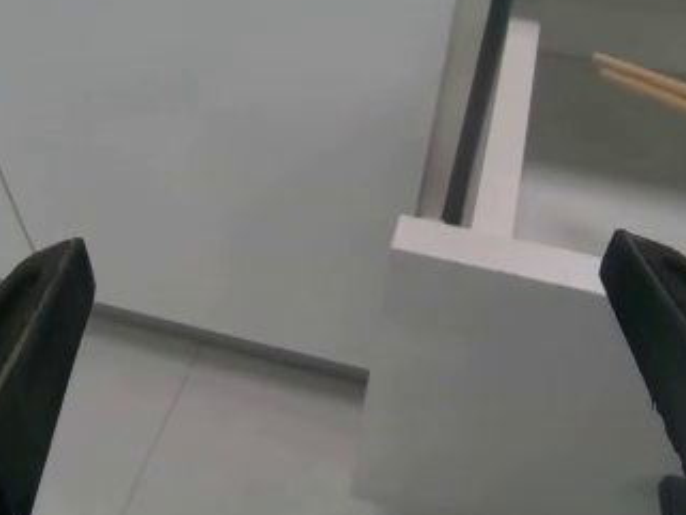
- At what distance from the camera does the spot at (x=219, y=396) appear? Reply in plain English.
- From the lens, the spot at (x=219, y=396) is about 73.2 centimeters away.
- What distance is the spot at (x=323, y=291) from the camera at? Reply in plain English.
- Looking through the camera, the spot at (x=323, y=291) is about 60.6 centimeters away.
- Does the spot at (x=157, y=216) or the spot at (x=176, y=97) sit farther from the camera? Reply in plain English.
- Of the pair the spot at (x=157, y=216) and the spot at (x=176, y=97), the one farther out is the spot at (x=157, y=216).
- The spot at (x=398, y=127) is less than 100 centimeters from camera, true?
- yes
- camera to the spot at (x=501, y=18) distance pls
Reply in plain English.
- The depth of the spot at (x=501, y=18) is 43.9 centimeters.
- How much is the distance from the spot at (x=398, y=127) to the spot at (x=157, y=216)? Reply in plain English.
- The distance of the spot at (x=398, y=127) from the spot at (x=157, y=216) is about 23.7 centimeters.
